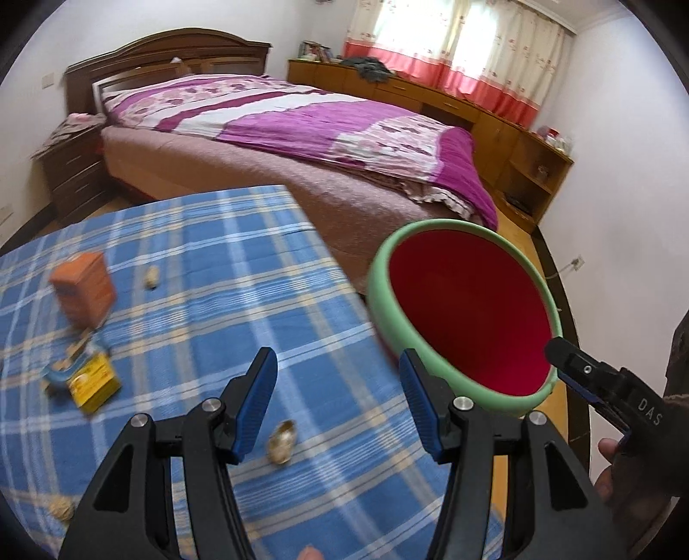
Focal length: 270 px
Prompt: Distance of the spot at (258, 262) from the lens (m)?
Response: 0.248 m.

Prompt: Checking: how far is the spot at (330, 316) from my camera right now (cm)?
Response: 22.2 cm.

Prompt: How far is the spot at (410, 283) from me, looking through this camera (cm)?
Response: 35.1 cm.

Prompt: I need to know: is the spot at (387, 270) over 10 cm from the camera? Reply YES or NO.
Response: YES.

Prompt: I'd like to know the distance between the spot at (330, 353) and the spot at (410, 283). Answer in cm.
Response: 19.2 cm.

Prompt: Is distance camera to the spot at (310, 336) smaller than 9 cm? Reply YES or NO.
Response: NO.

